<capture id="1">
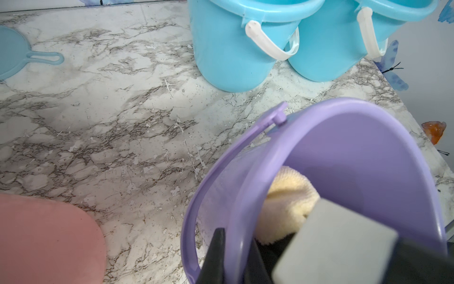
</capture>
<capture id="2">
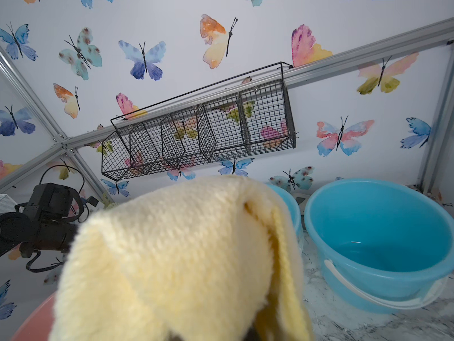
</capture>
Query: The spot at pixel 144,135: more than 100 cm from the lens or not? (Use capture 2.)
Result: Nope
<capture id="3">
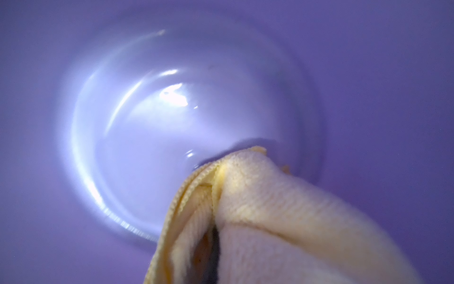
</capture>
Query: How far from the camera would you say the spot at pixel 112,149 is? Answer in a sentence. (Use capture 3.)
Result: It's 10.3 cm away.
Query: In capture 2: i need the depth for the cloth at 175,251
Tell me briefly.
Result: Roughly 4.8 cm.
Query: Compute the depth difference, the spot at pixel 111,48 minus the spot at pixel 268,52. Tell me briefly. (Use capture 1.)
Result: 12.2 cm farther.
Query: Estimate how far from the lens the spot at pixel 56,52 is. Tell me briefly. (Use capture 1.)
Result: Roughly 30.5 cm from the viewpoint.
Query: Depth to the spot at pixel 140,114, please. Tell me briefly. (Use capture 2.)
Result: 61.8 cm or so.
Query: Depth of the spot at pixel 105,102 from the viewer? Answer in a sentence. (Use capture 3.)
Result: The camera is 9.9 cm from the spot at pixel 105,102.
